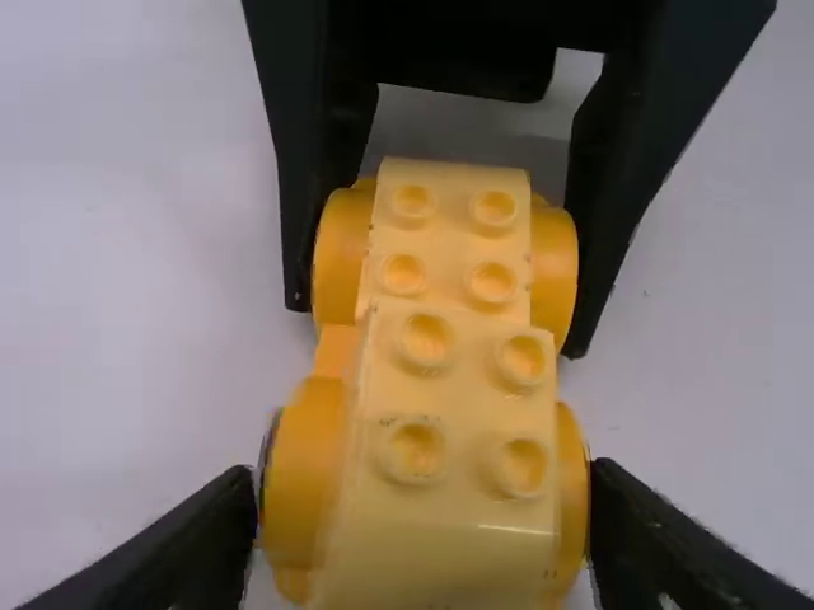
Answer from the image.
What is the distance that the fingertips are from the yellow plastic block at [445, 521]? approximately 2.6 centimetres
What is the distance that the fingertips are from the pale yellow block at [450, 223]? approximately 5.2 centimetres
